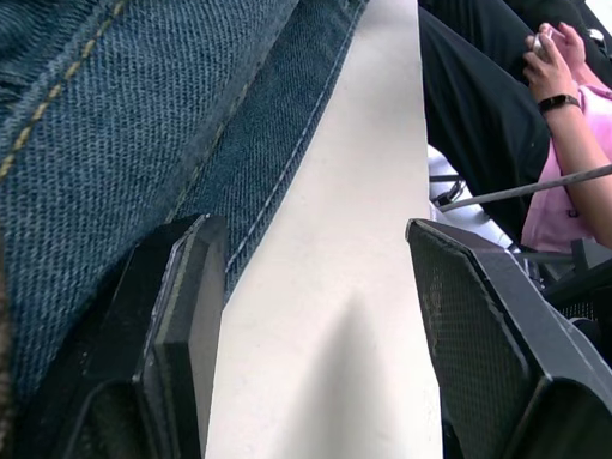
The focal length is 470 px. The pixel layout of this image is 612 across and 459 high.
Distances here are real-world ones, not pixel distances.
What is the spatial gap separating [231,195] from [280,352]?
1.50 inches

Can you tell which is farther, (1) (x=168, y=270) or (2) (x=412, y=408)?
(2) (x=412, y=408)

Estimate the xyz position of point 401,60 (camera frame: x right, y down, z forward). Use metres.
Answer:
(0.041, -0.073, 0.202)

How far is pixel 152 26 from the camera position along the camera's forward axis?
0.256ft

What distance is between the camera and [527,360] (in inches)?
2.33

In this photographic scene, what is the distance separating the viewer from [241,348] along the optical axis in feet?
0.340

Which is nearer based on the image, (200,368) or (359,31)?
(200,368)

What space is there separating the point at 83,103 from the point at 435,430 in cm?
11.6

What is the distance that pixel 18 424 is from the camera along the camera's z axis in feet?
0.177

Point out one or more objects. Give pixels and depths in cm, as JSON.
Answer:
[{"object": "seated person", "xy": [588, 156], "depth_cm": 81.0}]

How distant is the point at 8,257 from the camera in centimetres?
6.0

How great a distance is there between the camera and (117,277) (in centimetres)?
6.7

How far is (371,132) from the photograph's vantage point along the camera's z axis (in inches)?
6.52

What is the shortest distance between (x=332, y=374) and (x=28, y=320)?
0.235 feet

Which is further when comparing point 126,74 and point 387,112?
point 387,112

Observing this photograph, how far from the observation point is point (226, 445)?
0.093m

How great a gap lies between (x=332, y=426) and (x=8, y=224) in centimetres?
8.0

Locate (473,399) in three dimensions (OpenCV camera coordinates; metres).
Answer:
(0.025, 0.025, 0.071)
